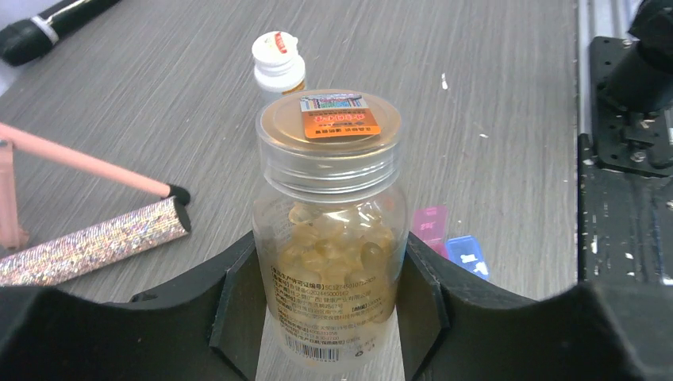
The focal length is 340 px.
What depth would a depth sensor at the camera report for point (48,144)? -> roughly 24.8 cm
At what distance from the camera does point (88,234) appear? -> roughly 30.2 cm
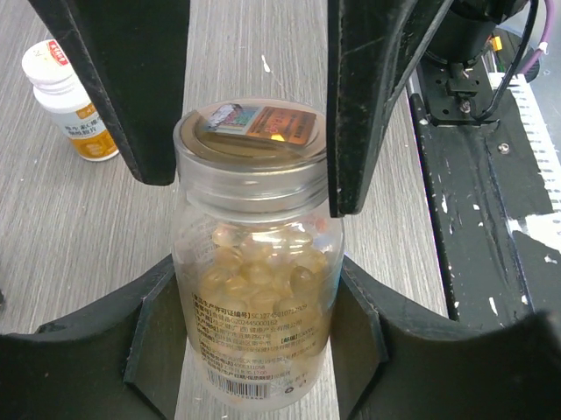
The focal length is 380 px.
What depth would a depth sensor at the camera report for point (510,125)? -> roughly 39.0 cm
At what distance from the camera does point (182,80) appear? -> roughly 11.0 cm
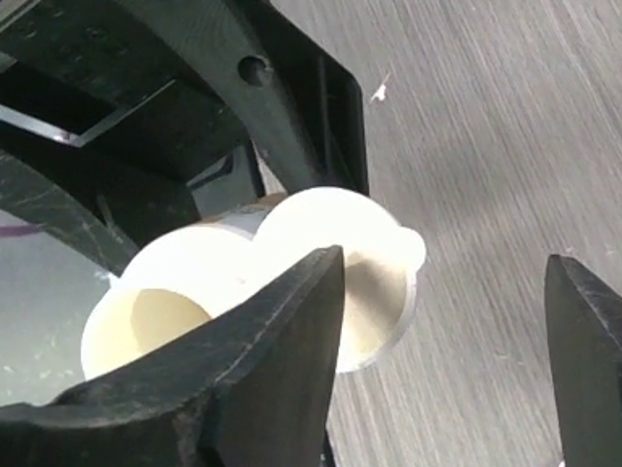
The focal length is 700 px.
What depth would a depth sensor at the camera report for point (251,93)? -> roughly 20.6 cm
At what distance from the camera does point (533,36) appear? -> roughly 41.8 cm
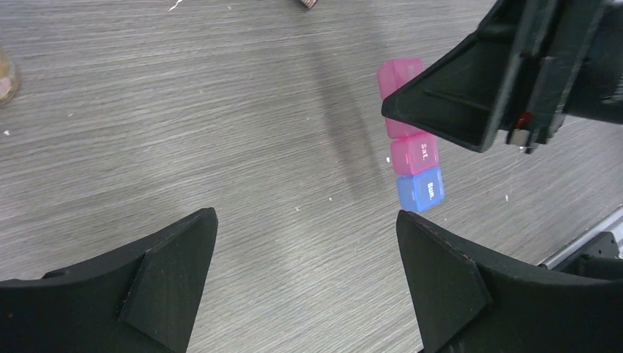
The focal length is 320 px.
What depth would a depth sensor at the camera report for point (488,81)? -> roughly 17.6 cm
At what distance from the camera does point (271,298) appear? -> roughly 26.1 cm
